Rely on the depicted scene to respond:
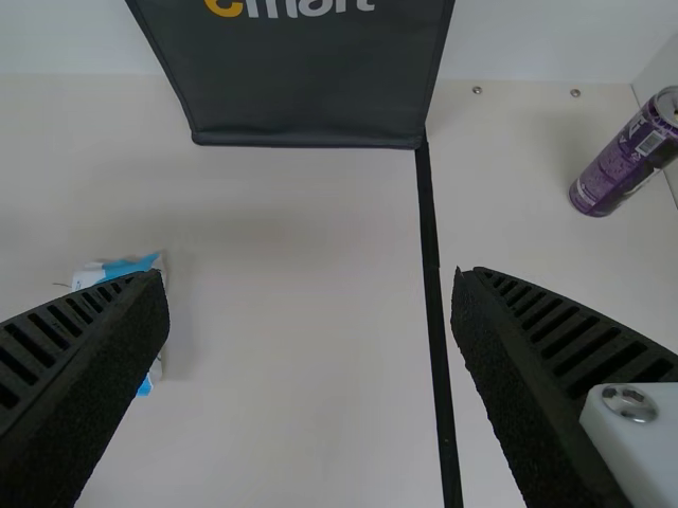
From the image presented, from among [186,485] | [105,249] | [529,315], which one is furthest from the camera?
[105,249]

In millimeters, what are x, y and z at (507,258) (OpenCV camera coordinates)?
(194, 6, 478)

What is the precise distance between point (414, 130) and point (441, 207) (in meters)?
0.106

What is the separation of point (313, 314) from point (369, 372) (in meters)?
0.084

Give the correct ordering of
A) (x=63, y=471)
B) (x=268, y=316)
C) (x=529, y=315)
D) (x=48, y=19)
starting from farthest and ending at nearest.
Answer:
(x=48, y=19), (x=268, y=316), (x=529, y=315), (x=63, y=471)

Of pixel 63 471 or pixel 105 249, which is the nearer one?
pixel 63 471

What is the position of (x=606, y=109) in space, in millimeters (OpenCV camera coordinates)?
(374, -202, 577)

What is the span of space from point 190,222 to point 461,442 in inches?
14.92

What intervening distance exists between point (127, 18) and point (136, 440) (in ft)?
1.637

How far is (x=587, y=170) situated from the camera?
0.480 meters

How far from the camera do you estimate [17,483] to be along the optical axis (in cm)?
6.4

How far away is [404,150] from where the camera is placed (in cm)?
54.2

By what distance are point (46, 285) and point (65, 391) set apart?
479mm

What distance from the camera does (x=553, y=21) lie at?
52.0 cm

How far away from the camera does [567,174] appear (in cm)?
53.0

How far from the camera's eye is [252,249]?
1.574 ft

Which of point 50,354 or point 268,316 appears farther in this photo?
point 268,316

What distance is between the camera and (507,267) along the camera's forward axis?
0.474m

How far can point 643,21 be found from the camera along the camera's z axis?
51.9cm

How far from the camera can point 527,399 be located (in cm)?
7.2

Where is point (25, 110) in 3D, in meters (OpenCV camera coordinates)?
(-0.430, -0.196, 0.564)

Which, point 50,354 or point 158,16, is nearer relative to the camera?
point 50,354

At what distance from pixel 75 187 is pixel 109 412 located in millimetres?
526
